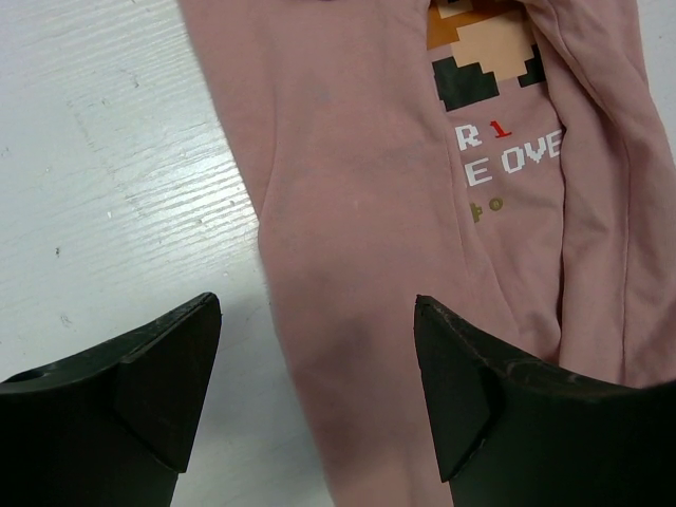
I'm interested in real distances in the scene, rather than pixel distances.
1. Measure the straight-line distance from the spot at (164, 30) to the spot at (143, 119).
~4.6 cm
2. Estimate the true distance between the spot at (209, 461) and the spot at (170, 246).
~11.1 cm
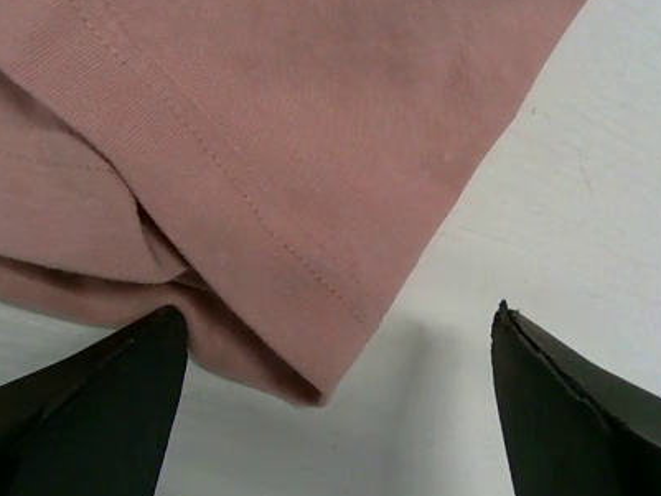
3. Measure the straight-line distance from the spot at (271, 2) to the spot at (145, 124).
~4.0 cm
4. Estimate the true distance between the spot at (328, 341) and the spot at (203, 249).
~3.7 cm
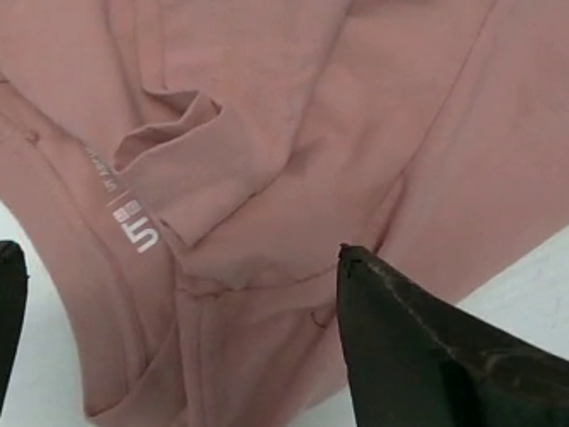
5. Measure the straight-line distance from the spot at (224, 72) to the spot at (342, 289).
~12.7 cm
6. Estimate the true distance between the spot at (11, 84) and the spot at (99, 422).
~14.4 cm
